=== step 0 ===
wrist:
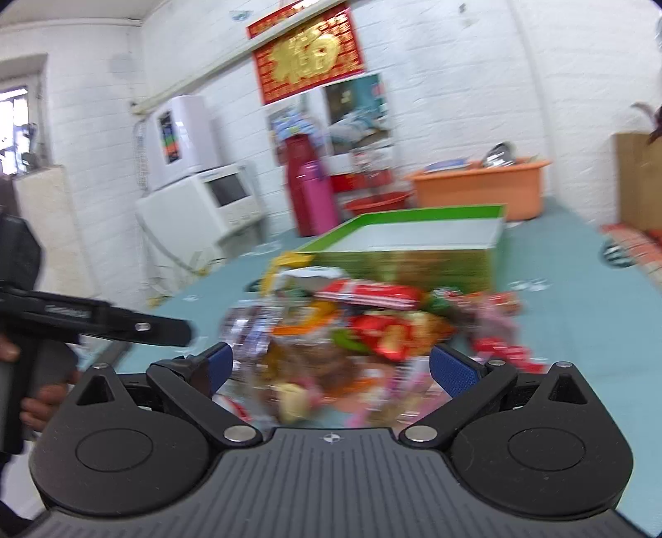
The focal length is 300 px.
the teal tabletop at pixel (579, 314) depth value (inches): 9
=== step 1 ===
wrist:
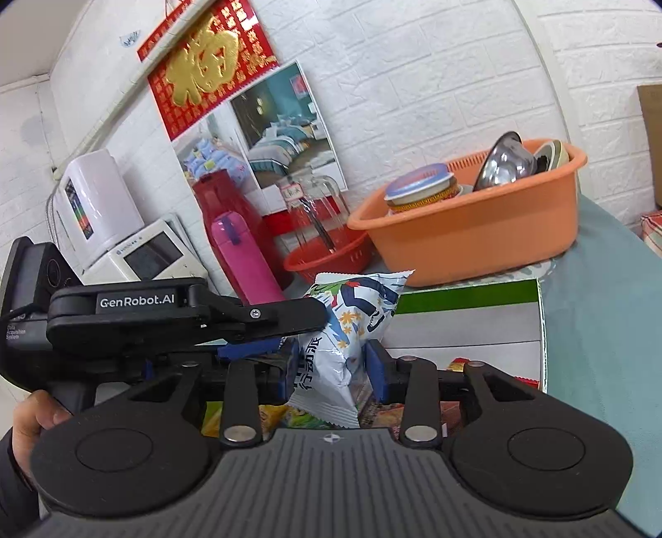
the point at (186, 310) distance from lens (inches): 4
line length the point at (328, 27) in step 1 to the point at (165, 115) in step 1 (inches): 18
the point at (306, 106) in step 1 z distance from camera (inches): 20
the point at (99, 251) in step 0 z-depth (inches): 35
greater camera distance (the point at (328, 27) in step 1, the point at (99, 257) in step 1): point at (99, 257) in step 1
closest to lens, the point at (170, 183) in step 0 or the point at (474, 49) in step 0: point at (474, 49) in step 0
